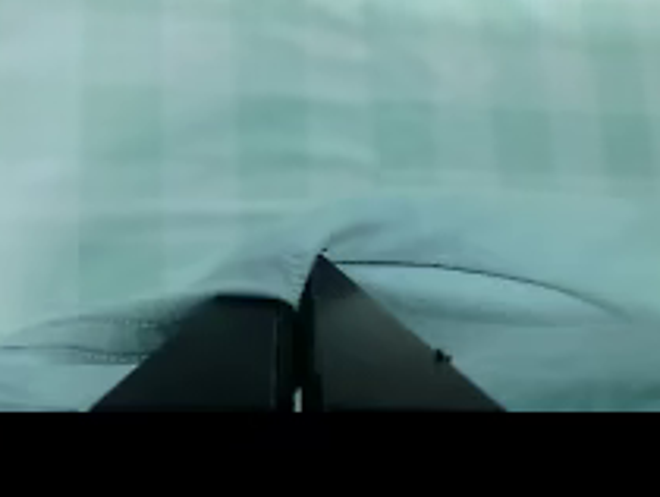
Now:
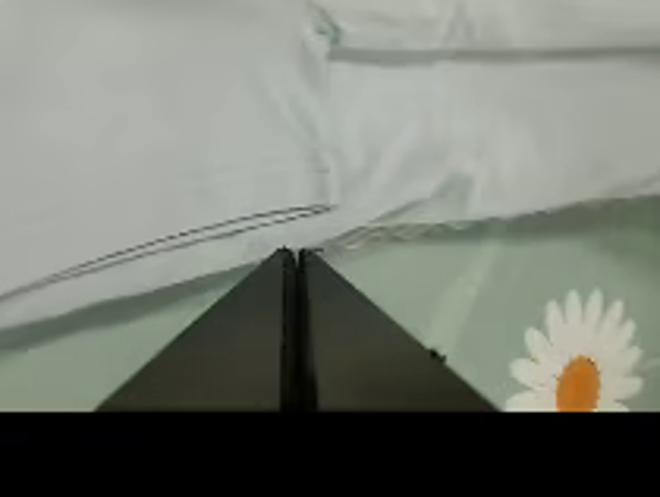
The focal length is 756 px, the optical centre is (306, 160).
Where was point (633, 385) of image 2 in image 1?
out of view
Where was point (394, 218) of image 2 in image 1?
out of view
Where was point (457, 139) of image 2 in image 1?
out of view
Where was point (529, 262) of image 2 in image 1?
out of view
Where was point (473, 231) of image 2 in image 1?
out of view
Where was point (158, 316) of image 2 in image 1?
out of view
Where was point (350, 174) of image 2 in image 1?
out of view
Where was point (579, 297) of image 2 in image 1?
out of view
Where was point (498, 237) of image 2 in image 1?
out of view
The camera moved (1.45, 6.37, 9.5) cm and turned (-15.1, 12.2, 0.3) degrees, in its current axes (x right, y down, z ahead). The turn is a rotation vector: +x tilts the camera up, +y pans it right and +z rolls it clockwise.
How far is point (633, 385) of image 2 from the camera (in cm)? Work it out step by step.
In image 1: out of view, so can't triangulate
Depth by eye ≈ 46.7 cm
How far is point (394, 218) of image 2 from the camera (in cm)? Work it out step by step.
In image 1: out of view, so can't triangulate
Depth by eye ≈ 37.3 cm
